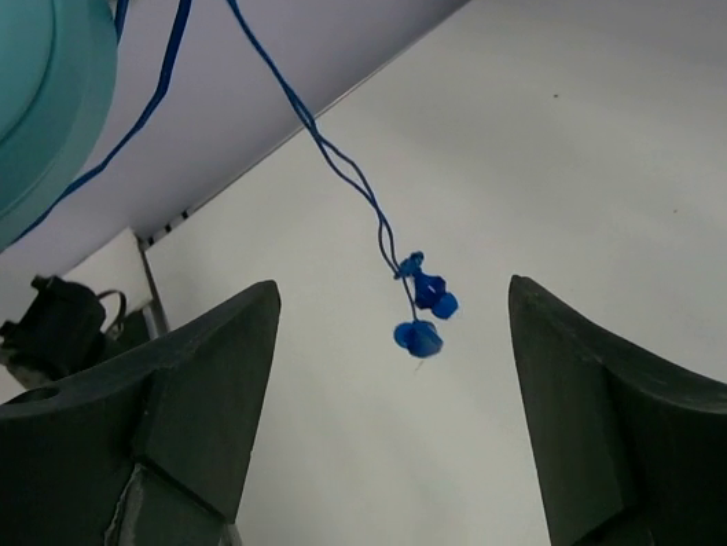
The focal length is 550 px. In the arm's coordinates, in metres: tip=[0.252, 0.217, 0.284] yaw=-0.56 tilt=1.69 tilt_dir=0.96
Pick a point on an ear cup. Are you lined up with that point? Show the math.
Ear cup: pixel (25, 65)
Going straight down, the gripper lands: below the picture
Gap right in the picture ≈ -0.121 m
Gap up in the picture ≈ 0.092 m
Picture right, in the arm's axes = (cos(yaw), sin(yaw)) = (cos(-0.56), sin(-0.56)) = (0.847, -0.531)
Picture up, in the arm's axes = (-sin(yaw), cos(yaw)) = (0.531, 0.847)
Move = gap right × picture right + gap up × picture up = -0.121 × (0.847, -0.531) + 0.092 × (0.531, 0.847) = (-0.054, 0.142) m
Goal = tip + move = (0.252, 0.217) + (-0.054, 0.142) = (0.198, 0.359) m
Distance to move = √((-0.054)² + 0.142²) = 0.152 m
Lined up (within 0.02 m)? 0.152 ≥ 0.02, so no
